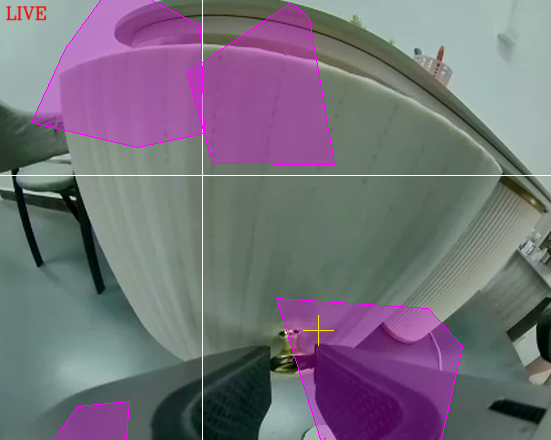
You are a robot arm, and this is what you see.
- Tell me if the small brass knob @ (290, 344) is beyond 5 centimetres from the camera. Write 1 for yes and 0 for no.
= 1
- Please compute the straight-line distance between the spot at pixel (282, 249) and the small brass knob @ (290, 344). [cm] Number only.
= 5.6
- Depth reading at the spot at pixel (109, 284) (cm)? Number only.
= 72.8
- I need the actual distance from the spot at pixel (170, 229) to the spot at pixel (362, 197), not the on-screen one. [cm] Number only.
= 7.4
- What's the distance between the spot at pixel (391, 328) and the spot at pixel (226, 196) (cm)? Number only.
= 92.7
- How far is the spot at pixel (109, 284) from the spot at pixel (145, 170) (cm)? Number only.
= 98.7
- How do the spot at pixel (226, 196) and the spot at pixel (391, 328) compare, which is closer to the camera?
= spot at pixel (226, 196)
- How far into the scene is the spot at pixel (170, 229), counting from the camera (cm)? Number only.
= 7.7
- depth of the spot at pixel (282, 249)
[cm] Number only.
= 7.7
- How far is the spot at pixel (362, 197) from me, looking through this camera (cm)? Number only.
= 6.9
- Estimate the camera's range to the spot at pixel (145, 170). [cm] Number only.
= 6.8
